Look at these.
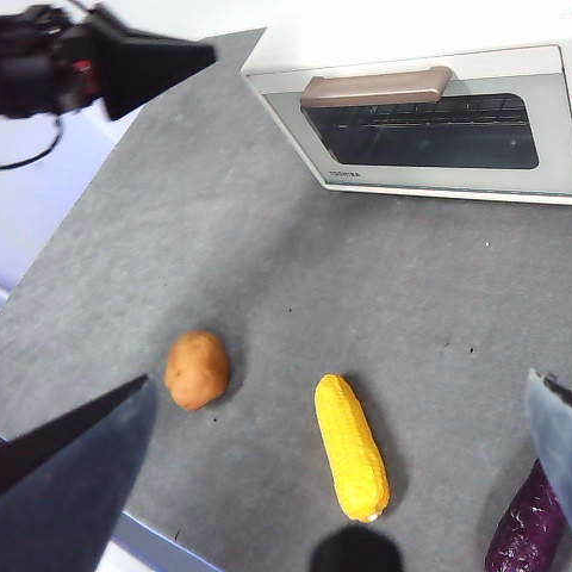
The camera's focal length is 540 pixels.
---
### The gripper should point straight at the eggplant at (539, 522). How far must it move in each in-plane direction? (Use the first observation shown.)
12.9 centimetres to the right, 20.9 centimetres down.

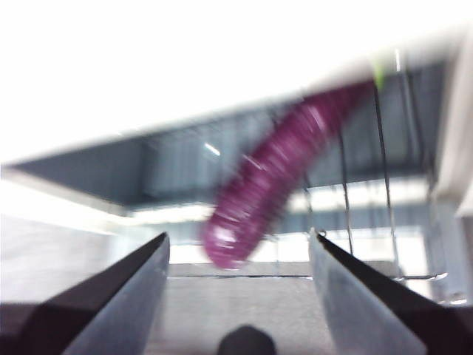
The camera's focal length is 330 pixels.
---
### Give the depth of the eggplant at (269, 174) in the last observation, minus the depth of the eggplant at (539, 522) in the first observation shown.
-18.2 centimetres.

